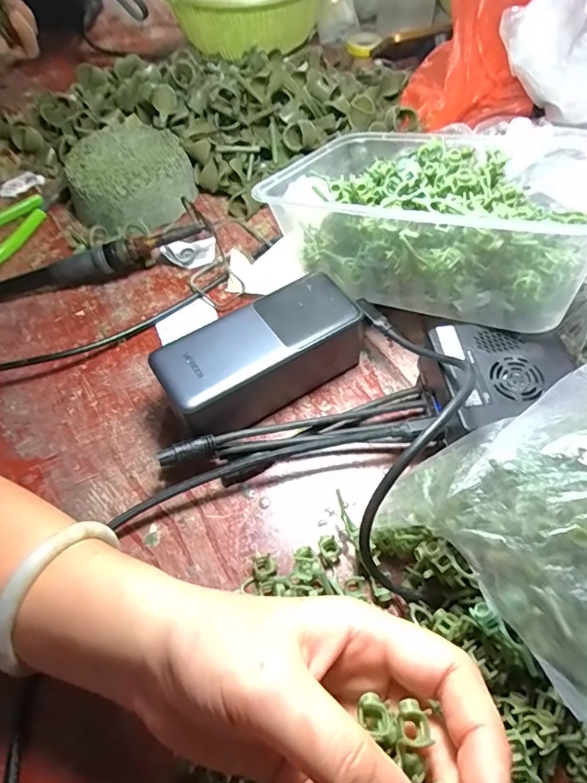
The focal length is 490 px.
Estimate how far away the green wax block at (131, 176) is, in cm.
43.5
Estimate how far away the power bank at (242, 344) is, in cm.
32.0
